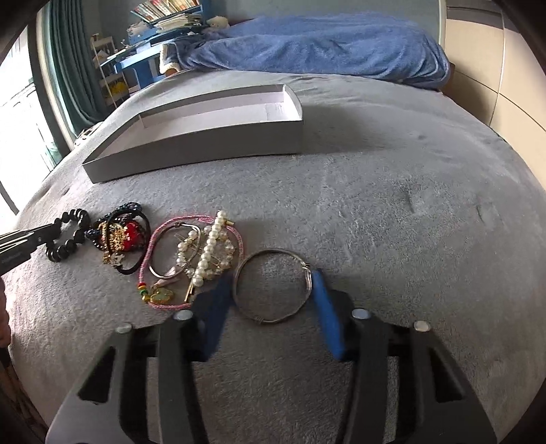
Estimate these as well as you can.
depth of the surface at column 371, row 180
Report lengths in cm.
About 17.6 cm from the camera.
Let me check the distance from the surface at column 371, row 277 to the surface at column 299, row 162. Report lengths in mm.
I get 130 mm.
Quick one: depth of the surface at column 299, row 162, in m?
Looks like 0.199 m.
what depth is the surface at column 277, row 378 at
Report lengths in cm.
It's 8.1 cm away.
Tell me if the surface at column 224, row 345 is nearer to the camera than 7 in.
yep
